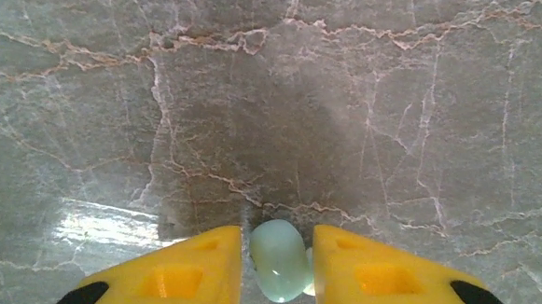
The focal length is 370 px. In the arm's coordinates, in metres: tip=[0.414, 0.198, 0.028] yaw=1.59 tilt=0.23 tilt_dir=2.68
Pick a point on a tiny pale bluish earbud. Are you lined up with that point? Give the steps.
Tiny pale bluish earbud: at (276, 245)
Where the gripper would land: (278, 240)
Error right in the picture ~ -0.001 m
Error up in the picture ~ -0.001 m
Picture right, in the arm's axes = (cos(yaw), sin(yaw)) = (cos(1.59), sin(1.59)) = (-0.019, 1.000)
Picture up, in the arm's axes = (-sin(yaw), cos(yaw)) = (-1.000, -0.019)
Move = error right * picture right + error up * picture up = -0.001 * (-0.019, 1.000) + (-0.001) * (-1.000, -0.019) = (0.001, -0.001) m
New position = tip + move = (0.414, 0.198) + (0.001, -0.001) = (0.415, 0.197) m
Length of the move = sqrt(0.001**2 + (-0.001)**2) = 0.001 m
Lined up (within 0.02 m)? 0.001 < 0.02, so yes
